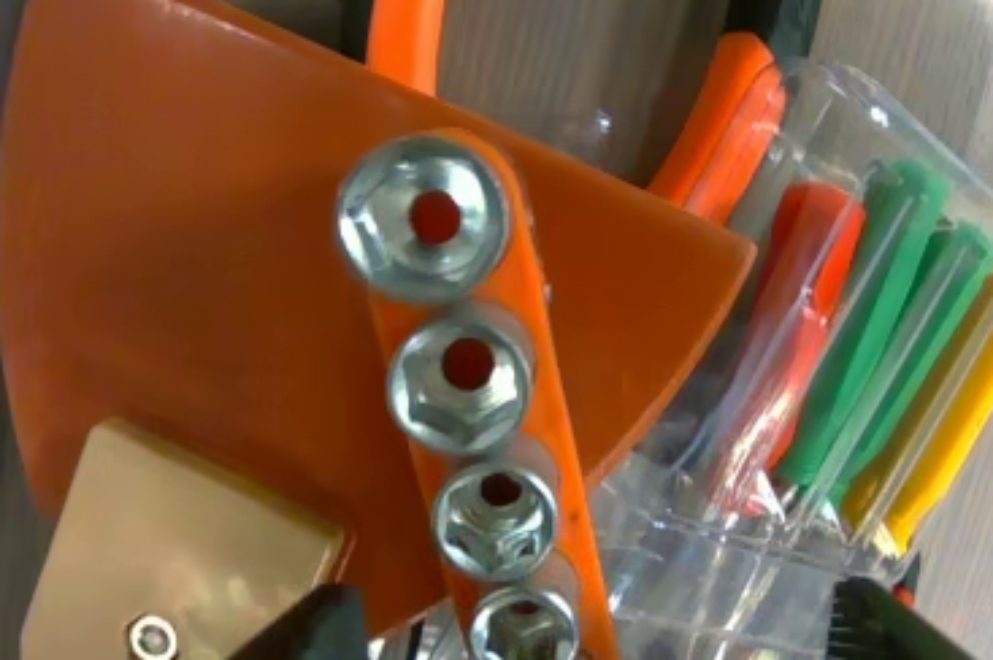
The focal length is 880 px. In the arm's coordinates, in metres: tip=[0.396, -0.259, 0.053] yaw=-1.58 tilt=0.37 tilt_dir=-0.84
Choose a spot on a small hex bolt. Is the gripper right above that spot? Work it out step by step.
Small hex bolt: pixel (152, 639)
Spot straight below the gripper: (594, 626)
Offset right in the image ≈ -0.051 m
Offset up in the image ≈ -0.010 m
Image right, in the arm's axes = (cos(yaw), sin(yaw)) = (cos(-1.58), sin(-1.58)) = (-0.009, -1.000)
Image up, in the arm's axes = (-sin(yaw), cos(yaw)) = (1.000, -0.009)
Move = offset right × image right + offset up × image up = -0.051 × (-0.009, -1.000) + (-0.010) × (1.000, -0.009) = (-0.010, 0.051) m
New position = tip + move = (0.396, -0.259) + (-0.010, 0.051) = (0.386, -0.208) m
Length of the move = √((-0.010)² + 0.051²) = 0.052 m
Lined up (within 0.02 m)? 0.052 ≥ 0.02, so no
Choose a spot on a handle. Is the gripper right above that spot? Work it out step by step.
Handle: pixel (388, 20)
Spot straight below the gripper: (594, 626)
Offset right in the image ≈ -0.018 m
Offset up in the image ≈ 0.066 m
Image right, in the arm's axes = (cos(yaw), sin(yaw)) = (cos(-1.58), sin(-1.58)) = (-0.009, -1.000)
Image up, in the arm's axes = (-sin(yaw), cos(yaw)) = (1.000, -0.009)
Move = offset right × image right + offset up × image up = -0.018 × (-0.009, -1.000) + 0.066 × (1.000, -0.009) = (0.066, 0.017) m
New position = tip + move = (0.396, -0.259) + (0.066, 0.017) = (0.462, -0.242) m
Length of the move = √(0.066² + 0.017²) = 0.068 m
Lined up (within 0.02 m)? 0.068 ≥ 0.02, so no
